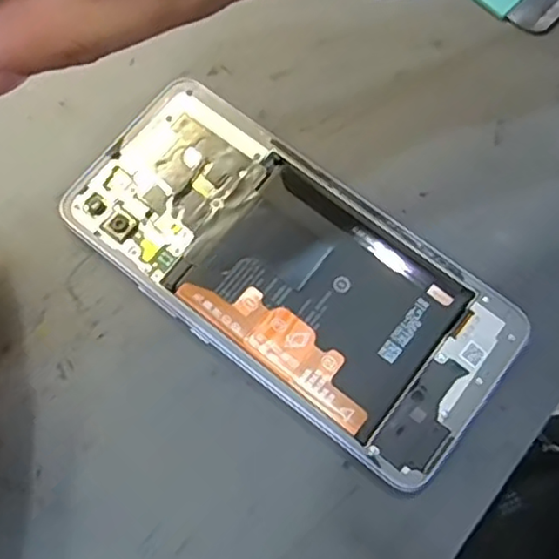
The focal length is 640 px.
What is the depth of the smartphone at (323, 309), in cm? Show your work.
Opposite edges: (113, 141), (477, 413)
Physical size across the view ~ 16.0 cm
Size in pixels = sqrt((477 - 113)**2 + (413 - 141)**2) = 454 px
Distance from the camera = focal length * physical size / size in pixels = 640 * 16.0 / 454 = 22.6 cm
